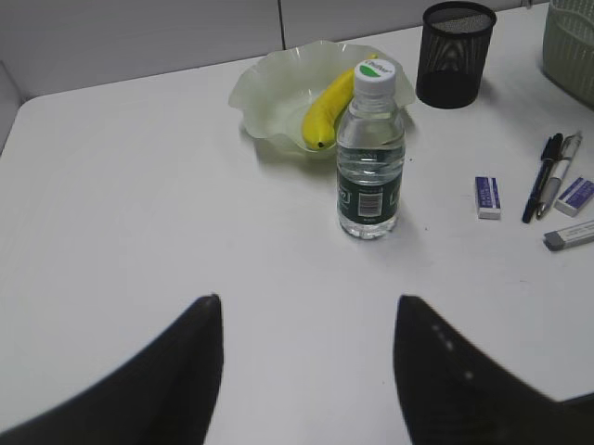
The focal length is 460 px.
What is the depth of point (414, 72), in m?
0.638
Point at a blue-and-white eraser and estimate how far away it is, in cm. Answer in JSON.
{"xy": [485, 185], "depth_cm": 46.7}
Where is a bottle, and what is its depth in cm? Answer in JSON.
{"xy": [369, 139], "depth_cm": 35.3}
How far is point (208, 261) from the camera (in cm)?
44.2
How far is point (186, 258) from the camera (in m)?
0.447
